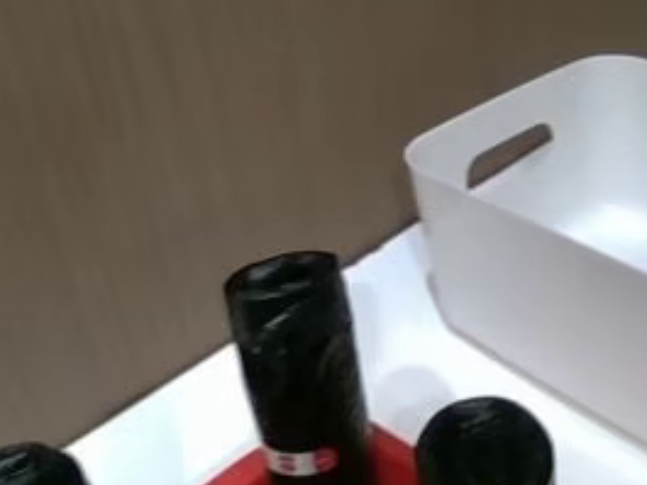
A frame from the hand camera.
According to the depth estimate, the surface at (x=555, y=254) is 0.456 meters from the camera.
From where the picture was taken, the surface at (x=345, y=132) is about 0.616 meters away.
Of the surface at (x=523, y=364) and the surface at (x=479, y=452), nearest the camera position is the surface at (x=479, y=452).
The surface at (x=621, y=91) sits 0.613 meters from the camera.
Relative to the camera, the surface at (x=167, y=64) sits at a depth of 0.517 meters.
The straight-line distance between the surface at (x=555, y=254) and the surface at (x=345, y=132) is 0.202 meters.
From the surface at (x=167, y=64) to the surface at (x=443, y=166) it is 0.167 meters.
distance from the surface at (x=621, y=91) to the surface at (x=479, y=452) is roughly 0.399 meters
